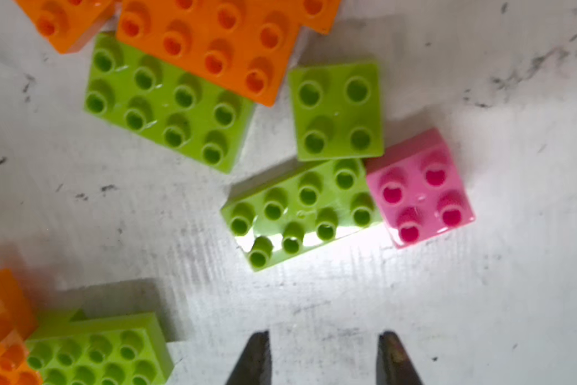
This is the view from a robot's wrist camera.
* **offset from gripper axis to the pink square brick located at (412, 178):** 35 millimeters to the right; 16 millimeters up
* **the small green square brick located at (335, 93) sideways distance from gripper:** 5 millimeters to the right
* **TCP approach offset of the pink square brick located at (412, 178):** 58 millimeters
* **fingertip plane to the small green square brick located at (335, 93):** 63 millimeters
